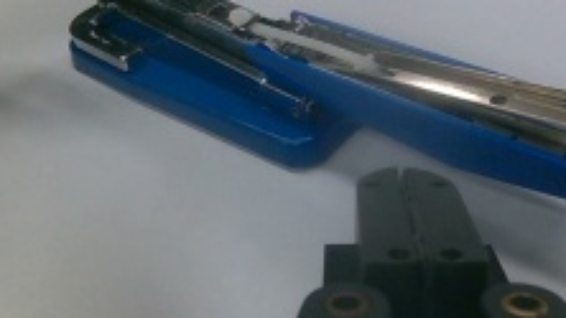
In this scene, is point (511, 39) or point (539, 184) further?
point (511, 39)

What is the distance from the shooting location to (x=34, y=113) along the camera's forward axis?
0.23 meters

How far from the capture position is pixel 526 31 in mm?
213

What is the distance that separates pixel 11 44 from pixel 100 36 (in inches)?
2.58

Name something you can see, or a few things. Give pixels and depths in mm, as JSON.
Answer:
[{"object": "stapler", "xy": [348, 87], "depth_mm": 157}]

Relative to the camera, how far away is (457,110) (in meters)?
0.14

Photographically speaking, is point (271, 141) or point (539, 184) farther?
point (271, 141)

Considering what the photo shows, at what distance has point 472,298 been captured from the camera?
72 mm

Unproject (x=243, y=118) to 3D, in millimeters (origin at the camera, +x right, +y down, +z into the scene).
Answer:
(-12, -13, 187)

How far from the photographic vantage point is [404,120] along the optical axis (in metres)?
0.15

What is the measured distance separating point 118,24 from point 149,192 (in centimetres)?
8.1

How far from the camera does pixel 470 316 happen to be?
0.07m

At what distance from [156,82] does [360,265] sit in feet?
0.50

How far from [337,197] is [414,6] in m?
0.11

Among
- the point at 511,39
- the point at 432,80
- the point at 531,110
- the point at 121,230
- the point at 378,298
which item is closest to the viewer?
the point at 378,298

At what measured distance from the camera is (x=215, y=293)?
0.15 meters

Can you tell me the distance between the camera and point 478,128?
0.13 m

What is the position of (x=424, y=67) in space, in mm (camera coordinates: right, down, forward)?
(39, -25, 150)
